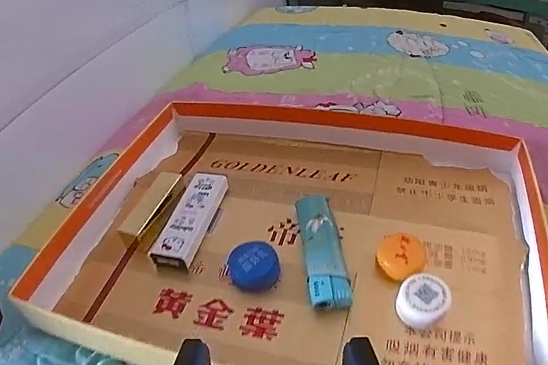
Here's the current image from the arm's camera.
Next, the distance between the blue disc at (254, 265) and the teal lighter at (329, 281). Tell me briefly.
~4.4 centimetres
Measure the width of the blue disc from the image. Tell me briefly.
2.9 centimetres, roughly.
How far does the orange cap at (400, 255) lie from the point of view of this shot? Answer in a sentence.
The depth is 24.5 centimetres.
